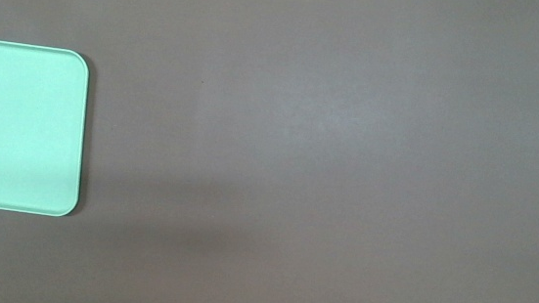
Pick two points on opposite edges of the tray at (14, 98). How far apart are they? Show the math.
Actual size ≈ 26.6 cm
Edges: (2, 208), (16, 43)
Apparent size = √((16 − 2)² + (208 − 43)²) = 166 px
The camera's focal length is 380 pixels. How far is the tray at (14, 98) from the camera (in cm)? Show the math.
Depth = focal length × actual size / apparent size = 380 × 26.6 / 166 = 60.9 cm
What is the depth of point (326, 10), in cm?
58.1
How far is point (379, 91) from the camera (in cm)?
59.2
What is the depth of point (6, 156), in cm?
60.8
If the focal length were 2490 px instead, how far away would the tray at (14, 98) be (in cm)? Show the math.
Depth = focal length × actual size / apparent size = 2490 × 26.6 / 166 = 399.0 cm
